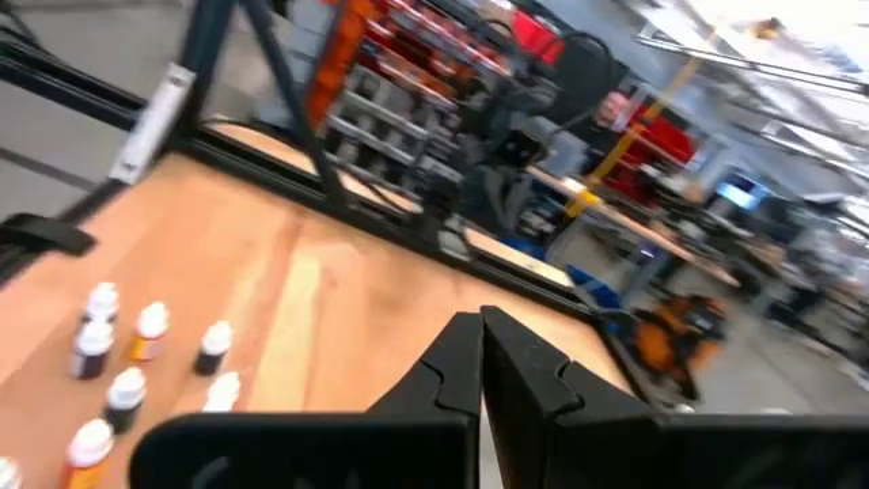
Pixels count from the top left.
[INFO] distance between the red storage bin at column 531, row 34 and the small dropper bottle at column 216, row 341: 209.9 centimetres.
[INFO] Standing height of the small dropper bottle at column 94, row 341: 4.3 centimetres.
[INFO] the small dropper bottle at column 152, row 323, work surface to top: 4.5 centimetres.
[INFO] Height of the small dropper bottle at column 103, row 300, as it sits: 4.6 centimetres.
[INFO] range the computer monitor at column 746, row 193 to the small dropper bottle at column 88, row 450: 478.6 centimetres.
